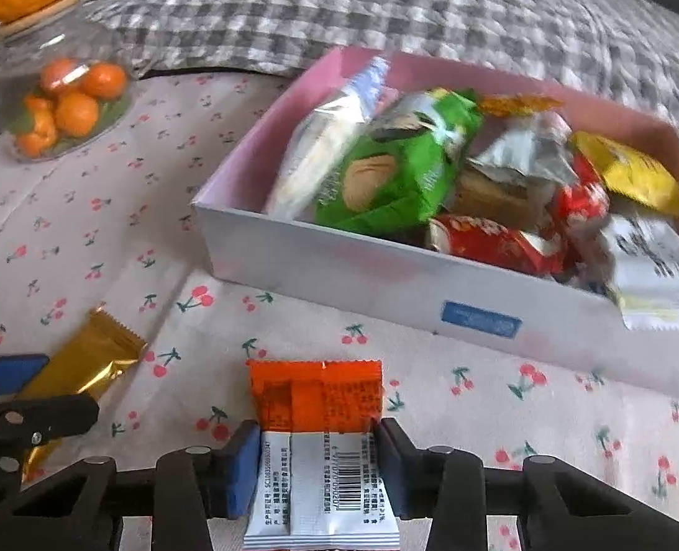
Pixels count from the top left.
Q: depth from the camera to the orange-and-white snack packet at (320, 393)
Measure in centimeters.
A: Roughly 13.6 cm from the viewpoint.
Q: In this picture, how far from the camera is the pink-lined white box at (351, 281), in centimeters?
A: Maybe 18.7 cm.
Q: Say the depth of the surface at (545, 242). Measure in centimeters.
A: About 18.3 cm from the camera.
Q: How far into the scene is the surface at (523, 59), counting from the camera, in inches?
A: Looks like 11.8 in.
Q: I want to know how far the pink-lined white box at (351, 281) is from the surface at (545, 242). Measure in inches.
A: Somewhere around 3.3 in.
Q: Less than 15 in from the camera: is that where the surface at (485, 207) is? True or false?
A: True
